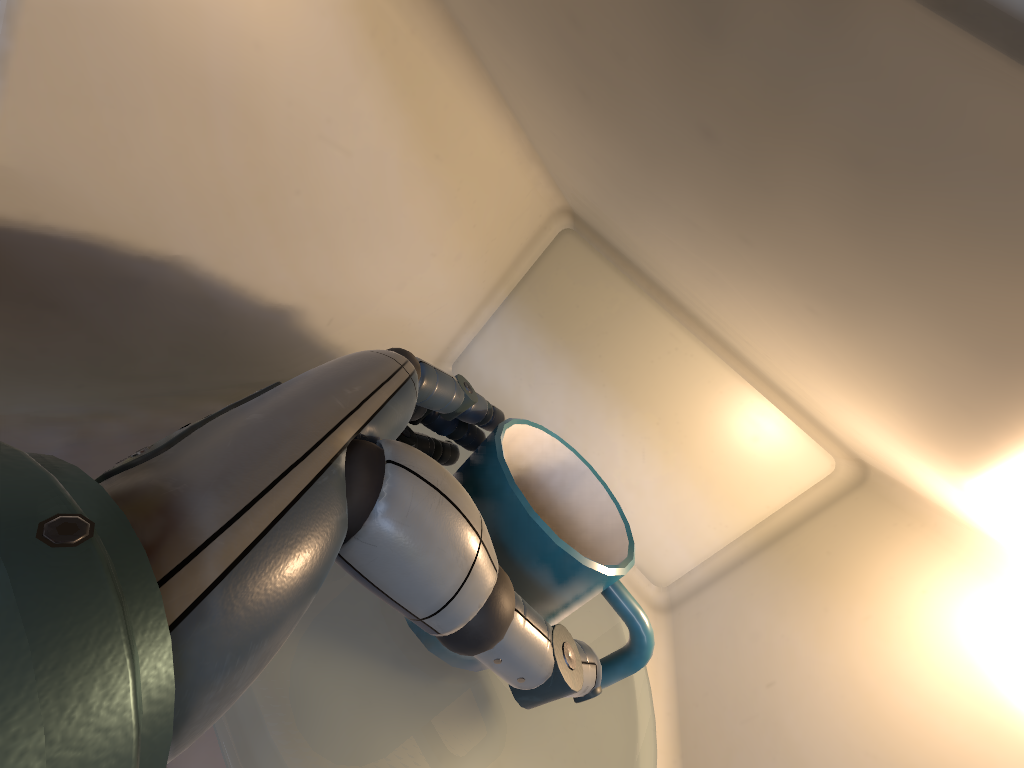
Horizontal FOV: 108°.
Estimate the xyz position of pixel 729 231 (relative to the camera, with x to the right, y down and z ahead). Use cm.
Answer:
(5.8, -4.1, 10.1)

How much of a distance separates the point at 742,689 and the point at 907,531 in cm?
12.7

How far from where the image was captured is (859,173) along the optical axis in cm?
5.1

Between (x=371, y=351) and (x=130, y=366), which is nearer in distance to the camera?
(x=371, y=351)

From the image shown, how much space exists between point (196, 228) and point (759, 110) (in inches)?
6.33

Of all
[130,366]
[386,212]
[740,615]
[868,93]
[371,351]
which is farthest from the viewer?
[740,615]

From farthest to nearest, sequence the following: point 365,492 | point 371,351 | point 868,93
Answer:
point 371,351
point 365,492
point 868,93

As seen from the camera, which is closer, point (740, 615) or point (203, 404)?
point (203, 404)

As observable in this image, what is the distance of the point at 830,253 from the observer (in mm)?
72

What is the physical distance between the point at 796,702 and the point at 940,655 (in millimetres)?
64

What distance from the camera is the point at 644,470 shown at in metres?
0.328

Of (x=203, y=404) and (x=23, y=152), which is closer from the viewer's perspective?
(x=23, y=152)

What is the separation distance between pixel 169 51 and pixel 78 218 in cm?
5.2

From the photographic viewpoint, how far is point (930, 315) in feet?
0.213

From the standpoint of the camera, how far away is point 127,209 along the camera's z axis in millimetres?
110

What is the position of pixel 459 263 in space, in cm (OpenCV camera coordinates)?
(-3.7, -8.6, 26.8)

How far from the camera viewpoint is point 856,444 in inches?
8.94

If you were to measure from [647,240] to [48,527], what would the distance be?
20.9 centimetres

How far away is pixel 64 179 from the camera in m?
0.097

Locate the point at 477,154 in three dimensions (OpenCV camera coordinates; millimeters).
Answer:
(-18, -122, 199)

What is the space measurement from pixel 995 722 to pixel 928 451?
0.311ft

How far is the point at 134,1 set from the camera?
0.276 feet

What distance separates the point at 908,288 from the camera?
0.208ft
